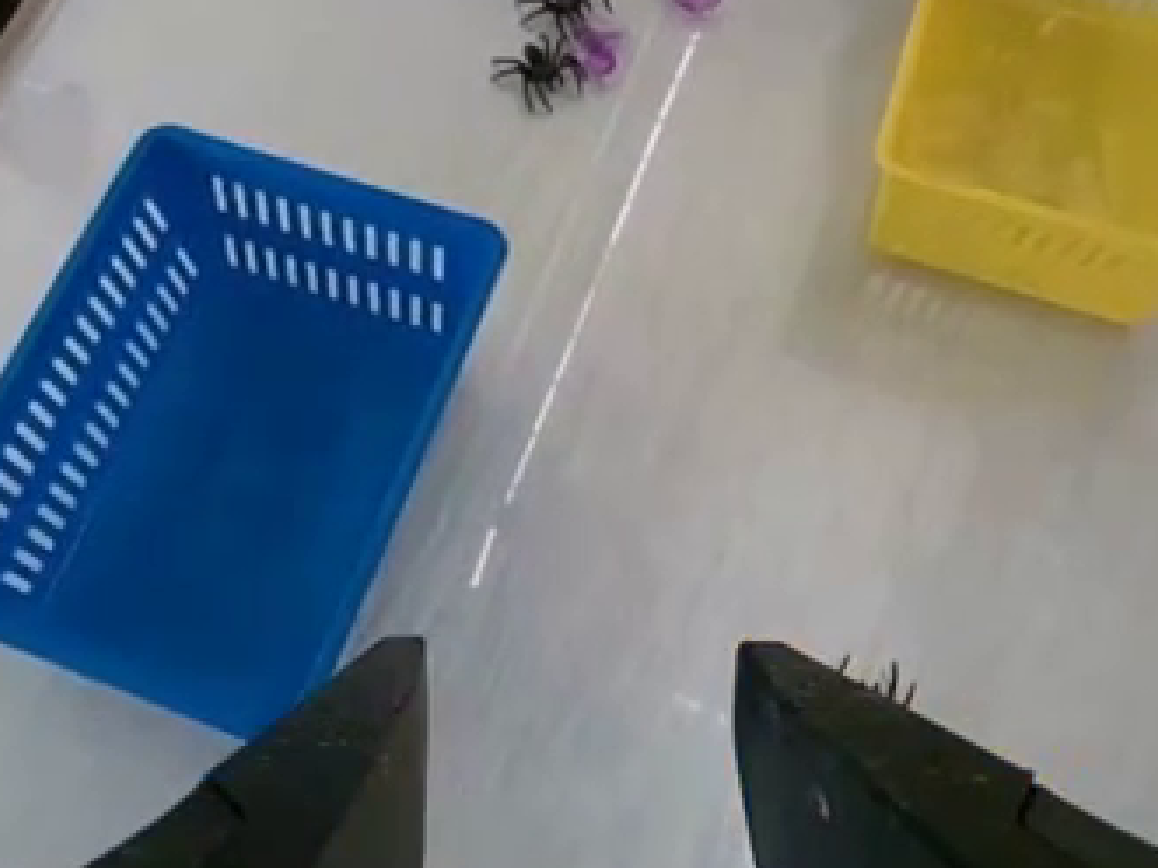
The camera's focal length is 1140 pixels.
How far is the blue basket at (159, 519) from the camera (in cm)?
31.6
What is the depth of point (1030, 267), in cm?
34.6
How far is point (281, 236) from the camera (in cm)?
34.9
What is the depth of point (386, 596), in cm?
33.8
